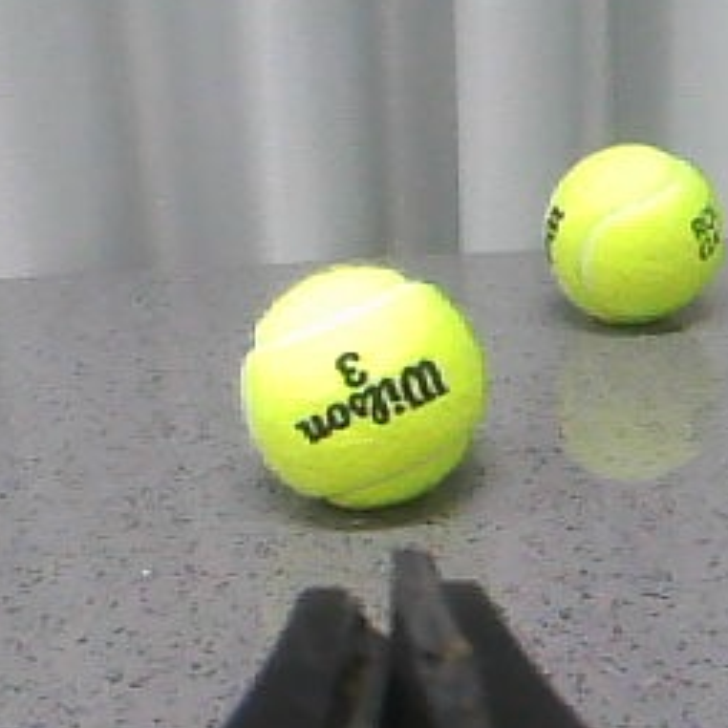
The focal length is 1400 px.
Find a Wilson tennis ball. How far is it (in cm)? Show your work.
Location: (362, 382)
Endpoints: (242, 386), (485, 386)
Span in the image = 485 − 242 = 243 px
True span ≈ 6.6 cm
Distance = focal length × true span ÷ span in the image = 1400 × 6.6 ÷ 243 = 38.0 cm
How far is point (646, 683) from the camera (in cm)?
30.4
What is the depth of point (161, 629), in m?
0.339
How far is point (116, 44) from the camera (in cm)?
65.6
